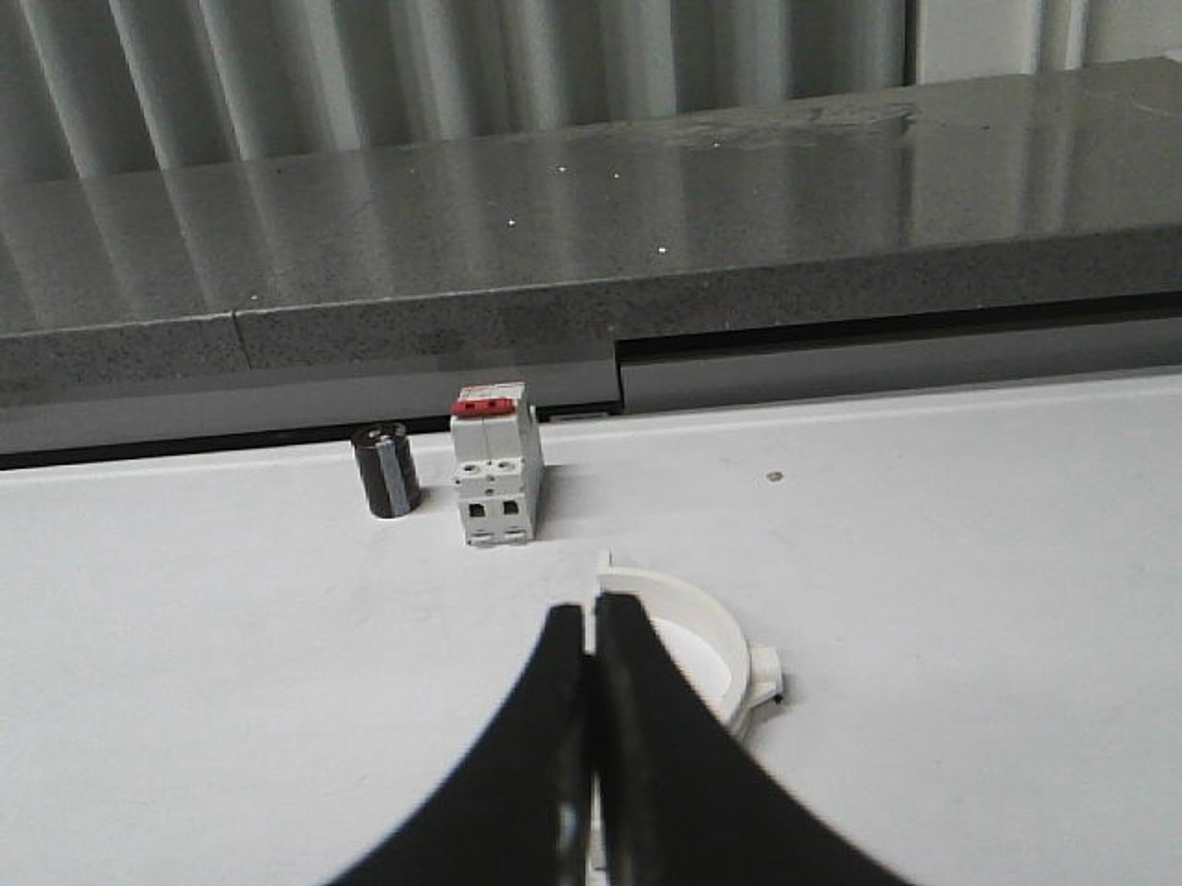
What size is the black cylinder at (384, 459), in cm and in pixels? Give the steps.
Actual span: about 5.3 cm
Endpoints: (376, 427), (399, 518)
Apparent span = sqrt((399 - 376)^2 + (518 - 427)^2) = 94 px
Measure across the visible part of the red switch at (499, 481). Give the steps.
Actual span: about 8.3 cm
Endpoints: (492, 384), (504, 543)
Apparent span = sqrt((504 - 492)^2 + (543 - 384)^2) = 159 px
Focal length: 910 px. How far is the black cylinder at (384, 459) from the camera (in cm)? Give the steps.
Distance = focal length * actual span / apparent span = 910 * 5.3 / 94 = 51.3 cm
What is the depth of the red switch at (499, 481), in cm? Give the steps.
Distance = focal length * actual span / apparent span = 910 * 8.3 / 159 = 47.5 cm
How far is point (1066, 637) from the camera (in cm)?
36.7
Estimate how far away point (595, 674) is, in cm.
9.6
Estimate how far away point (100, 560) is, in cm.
50.3
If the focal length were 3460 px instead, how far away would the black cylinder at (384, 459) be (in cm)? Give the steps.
Distance = focal length * actual span / apparent span = 3460 * 5.3 / 94 = 195.1 cm
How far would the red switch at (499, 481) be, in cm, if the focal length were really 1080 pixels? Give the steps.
Distance = focal length * actual span / apparent span = 1080 * 8.3 / 159 = 56.4 cm
